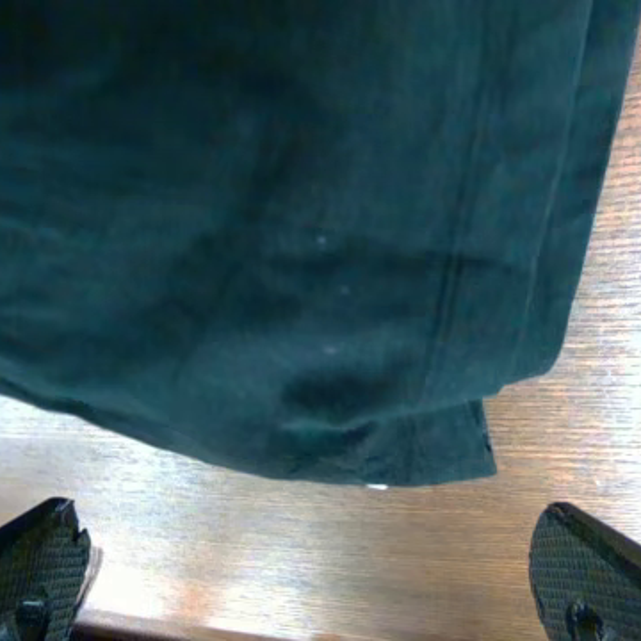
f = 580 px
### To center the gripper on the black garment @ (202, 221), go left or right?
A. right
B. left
B.

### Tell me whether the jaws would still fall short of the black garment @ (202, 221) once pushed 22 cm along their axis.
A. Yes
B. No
B.

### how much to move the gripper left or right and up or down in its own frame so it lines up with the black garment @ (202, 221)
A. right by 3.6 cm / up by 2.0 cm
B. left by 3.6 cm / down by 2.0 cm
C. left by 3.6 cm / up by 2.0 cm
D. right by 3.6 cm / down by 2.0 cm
C.

